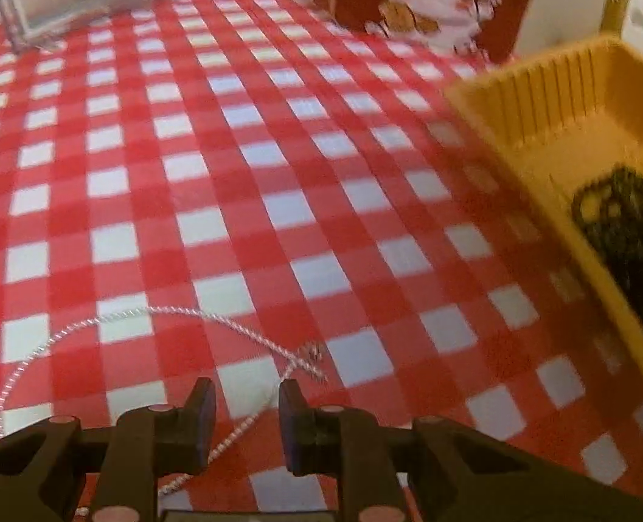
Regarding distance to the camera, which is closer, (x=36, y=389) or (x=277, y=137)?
(x=36, y=389)

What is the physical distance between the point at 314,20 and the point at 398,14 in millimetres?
102

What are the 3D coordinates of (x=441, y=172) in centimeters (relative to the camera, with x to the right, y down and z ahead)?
(9.2, -6.7, 33.0)

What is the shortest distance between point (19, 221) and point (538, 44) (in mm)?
1030

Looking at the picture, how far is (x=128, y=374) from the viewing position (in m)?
0.193

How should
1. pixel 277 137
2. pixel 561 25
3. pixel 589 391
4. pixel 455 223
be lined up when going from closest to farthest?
1. pixel 589 391
2. pixel 455 223
3. pixel 277 137
4. pixel 561 25

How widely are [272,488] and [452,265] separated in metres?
0.168

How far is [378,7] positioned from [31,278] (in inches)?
17.84

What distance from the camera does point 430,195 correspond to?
311mm

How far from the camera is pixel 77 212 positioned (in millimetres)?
252

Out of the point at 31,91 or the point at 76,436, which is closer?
the point at 76,436

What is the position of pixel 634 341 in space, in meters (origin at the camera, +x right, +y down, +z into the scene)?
(0.169, 0.040, 0.195)

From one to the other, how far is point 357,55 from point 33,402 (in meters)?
0.430

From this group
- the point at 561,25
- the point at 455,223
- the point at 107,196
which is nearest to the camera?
the point at 107,196

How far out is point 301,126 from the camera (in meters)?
0.342

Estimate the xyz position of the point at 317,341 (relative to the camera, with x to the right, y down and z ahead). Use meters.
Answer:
(-0.001, 0.040, 0.222)

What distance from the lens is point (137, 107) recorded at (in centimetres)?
33.5

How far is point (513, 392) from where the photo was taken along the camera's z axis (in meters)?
0.218

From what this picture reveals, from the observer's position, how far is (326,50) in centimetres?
44.0

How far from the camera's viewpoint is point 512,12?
0.441 metres

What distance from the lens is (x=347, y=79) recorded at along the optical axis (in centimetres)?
40.4

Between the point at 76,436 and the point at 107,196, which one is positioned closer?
the point at 76,436

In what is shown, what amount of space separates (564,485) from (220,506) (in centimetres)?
14.2
